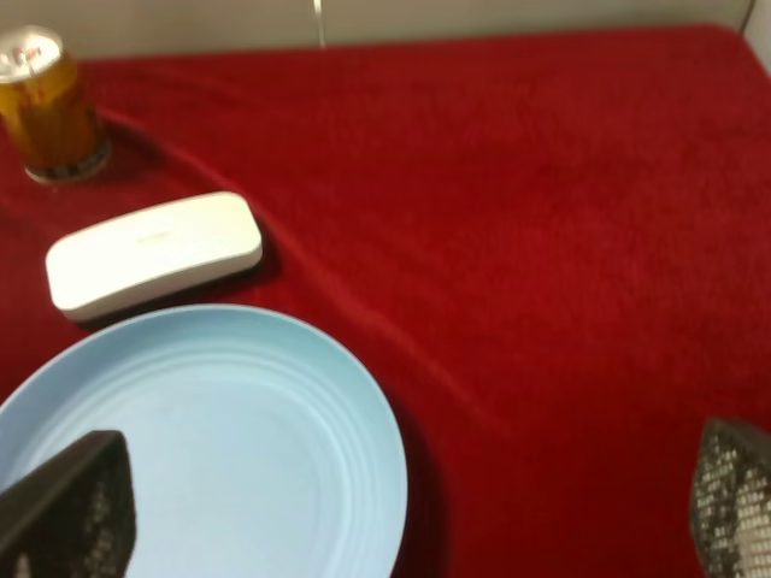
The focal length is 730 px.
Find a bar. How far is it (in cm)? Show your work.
Pixel: (153, 255)
Edge pixels: (48, 287), (255, 220)
Apparent size = sqrt((255 - 48)**2 + (287 - 220)**2) = 218 px
Actual size ~ 12.8 cm
Depth = focal length * actual size / apparent size = 730 * 12.8 / 218 = 42.9 cm
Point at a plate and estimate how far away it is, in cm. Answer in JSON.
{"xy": [217, 446], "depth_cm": 39.9}
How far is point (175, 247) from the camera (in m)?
0.454
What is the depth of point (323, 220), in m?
0.508
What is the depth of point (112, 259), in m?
0.450
